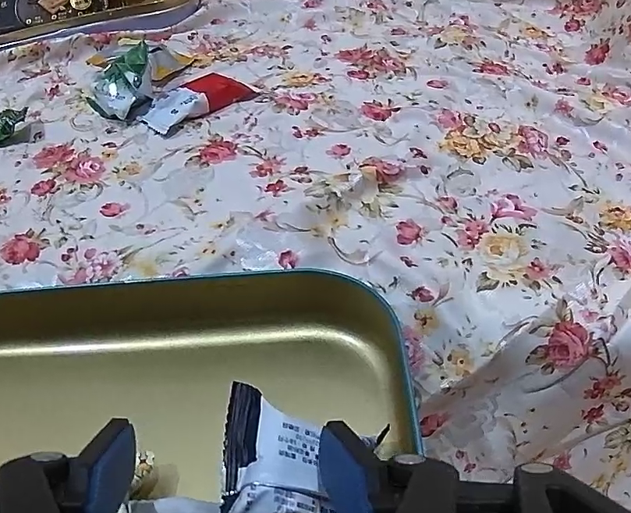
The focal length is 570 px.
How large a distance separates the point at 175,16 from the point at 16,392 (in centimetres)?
35.3

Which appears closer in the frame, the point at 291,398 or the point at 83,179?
the point at 291,398

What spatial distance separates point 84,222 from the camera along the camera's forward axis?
0.948 feet

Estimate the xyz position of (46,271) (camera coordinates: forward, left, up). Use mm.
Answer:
(263, 130, -6)

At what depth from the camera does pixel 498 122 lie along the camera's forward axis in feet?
1.122

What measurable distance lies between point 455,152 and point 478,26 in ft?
0.658

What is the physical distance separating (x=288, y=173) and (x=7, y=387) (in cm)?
18.3

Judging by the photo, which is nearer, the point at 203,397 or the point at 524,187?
the point at 203,397

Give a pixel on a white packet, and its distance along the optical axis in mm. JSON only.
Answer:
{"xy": [280, 472], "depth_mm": 165}

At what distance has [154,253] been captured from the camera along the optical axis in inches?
10.44

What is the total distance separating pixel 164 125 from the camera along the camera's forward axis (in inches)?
13.71

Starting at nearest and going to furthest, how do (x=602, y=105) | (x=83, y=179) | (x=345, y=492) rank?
(x=345, y=492), (x=83, y=179), (x=602, y=105)

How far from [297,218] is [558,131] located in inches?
7.25

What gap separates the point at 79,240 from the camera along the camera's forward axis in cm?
27.8

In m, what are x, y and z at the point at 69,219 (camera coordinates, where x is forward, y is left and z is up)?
(0.292, 0.131, 0.021)

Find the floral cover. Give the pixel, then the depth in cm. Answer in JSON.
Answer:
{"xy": [451, 185], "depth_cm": 30.8}

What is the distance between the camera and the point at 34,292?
23.9 cm

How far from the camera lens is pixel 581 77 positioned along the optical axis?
399 millimetres

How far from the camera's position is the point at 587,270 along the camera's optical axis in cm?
26.0
